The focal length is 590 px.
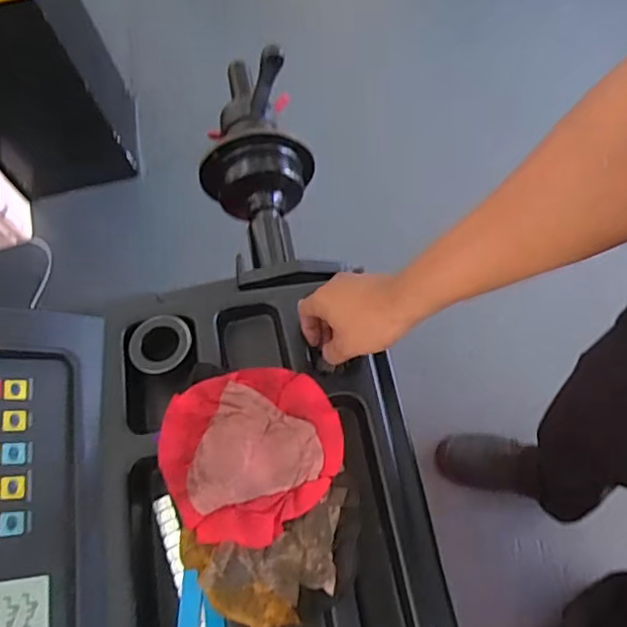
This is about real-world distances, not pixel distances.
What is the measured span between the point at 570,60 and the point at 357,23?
813 mm

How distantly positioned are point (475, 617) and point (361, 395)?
2.823ft

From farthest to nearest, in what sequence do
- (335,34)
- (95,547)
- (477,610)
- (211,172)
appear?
(335,34) > (477,610) > (211,172) > (95,547)

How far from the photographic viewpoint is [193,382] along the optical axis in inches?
21.90

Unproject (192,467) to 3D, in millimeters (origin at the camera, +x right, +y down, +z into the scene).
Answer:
(-109, 139, 532)

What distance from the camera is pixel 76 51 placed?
4.307 feet

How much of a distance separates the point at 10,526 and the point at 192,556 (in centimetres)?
15.4

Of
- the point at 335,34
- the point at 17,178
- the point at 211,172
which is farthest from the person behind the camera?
the point at 335,34

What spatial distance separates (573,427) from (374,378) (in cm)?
26.8

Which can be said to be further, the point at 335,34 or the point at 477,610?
the point at 335,34

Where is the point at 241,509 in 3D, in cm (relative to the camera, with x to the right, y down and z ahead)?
(-6.2, 17.0, 51.1)

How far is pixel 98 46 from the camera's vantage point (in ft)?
4.541

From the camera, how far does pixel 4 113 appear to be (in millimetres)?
1429

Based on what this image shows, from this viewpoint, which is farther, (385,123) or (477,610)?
(385,123)

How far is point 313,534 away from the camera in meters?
0.520

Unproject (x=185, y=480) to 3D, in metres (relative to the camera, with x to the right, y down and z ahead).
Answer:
(-0.116, 0.151, 0.534)

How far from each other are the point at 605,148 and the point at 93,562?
0.507 metres

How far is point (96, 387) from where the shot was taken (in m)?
0.580

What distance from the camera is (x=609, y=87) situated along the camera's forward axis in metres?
0.338

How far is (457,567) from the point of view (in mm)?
1257

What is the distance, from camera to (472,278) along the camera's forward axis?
45.0 cm

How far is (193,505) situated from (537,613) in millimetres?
1000

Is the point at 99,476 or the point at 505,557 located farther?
the point at 505,557
